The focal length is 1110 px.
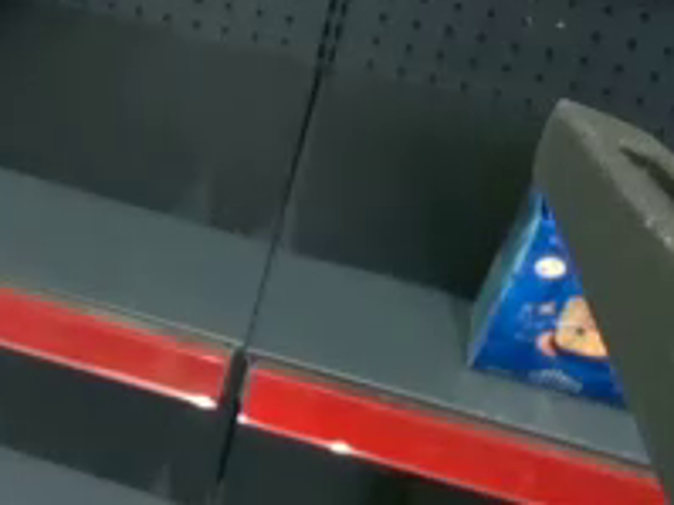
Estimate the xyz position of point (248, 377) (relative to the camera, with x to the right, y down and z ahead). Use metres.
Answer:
(-0.057, 0.079, 0.713)

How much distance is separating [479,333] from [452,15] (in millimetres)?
247

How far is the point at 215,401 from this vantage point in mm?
722

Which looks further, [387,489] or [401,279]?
[387,489]

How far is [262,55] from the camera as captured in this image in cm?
88.0

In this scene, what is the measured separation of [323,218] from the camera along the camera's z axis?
789mm

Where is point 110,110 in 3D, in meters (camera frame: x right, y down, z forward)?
(-0.167, -0.106, 0.813)

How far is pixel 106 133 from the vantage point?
2.616 ft

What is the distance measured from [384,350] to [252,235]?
4.58 inches

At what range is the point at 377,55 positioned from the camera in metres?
0.874

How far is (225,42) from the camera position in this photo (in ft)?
2.887

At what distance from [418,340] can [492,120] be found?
21.7 centimetres

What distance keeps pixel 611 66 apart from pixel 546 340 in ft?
0.785

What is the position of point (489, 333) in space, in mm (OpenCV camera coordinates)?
(86, 48, 717)

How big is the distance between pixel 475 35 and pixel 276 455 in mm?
441

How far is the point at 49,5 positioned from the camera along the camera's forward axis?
87.2 cm

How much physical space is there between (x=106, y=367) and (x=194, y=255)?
96 mm

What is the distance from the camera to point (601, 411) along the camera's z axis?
29.03 inches

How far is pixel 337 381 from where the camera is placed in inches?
28.05

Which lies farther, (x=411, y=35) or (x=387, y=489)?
(x=387, y=489)

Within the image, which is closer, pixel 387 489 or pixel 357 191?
pixel 357 191
